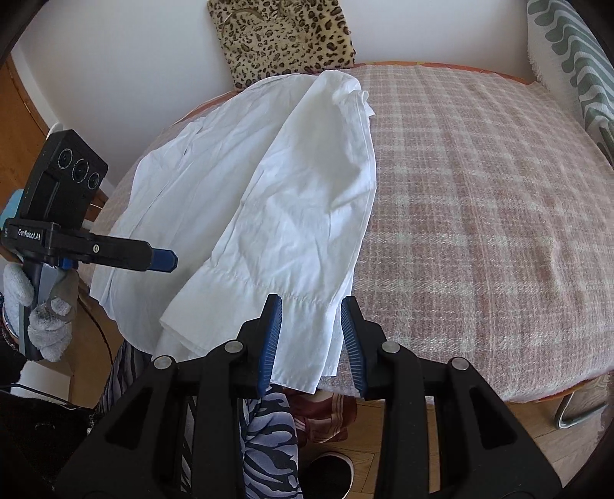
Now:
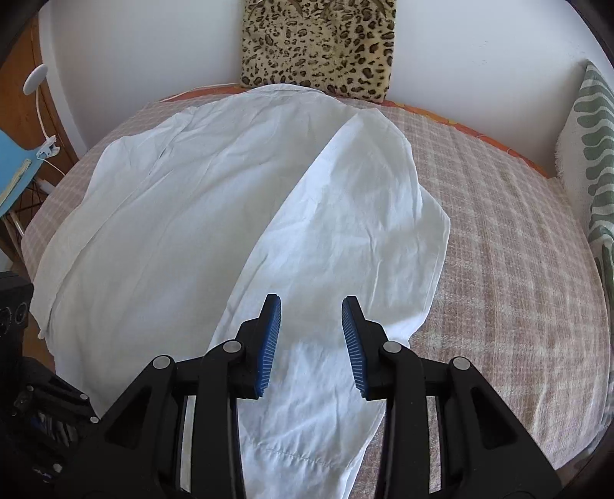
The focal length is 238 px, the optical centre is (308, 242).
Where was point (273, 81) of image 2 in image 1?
[260, 78]
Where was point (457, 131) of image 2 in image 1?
[423, 67]
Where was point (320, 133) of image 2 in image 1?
[298, 100]
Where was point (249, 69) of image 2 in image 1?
[238, 75]
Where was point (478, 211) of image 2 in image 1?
[438, 114]
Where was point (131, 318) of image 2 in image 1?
[176, 245]
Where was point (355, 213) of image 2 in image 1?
[325, 137]
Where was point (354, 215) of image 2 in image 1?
[324, 138]
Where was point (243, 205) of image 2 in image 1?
[247, 157]
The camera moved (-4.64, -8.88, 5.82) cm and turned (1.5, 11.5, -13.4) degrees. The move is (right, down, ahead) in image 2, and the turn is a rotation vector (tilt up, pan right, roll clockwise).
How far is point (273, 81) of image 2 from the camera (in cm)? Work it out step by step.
Same point in image 1: (260, 78)
Lens distortion: too large to triangulate
Depth by eye ≈ 45.9 cm
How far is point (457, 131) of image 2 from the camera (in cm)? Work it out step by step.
Same point in image 1: (423, 67)
Lens distortion: too large to triangulate
Depth by eye ≈ 36.3 cm
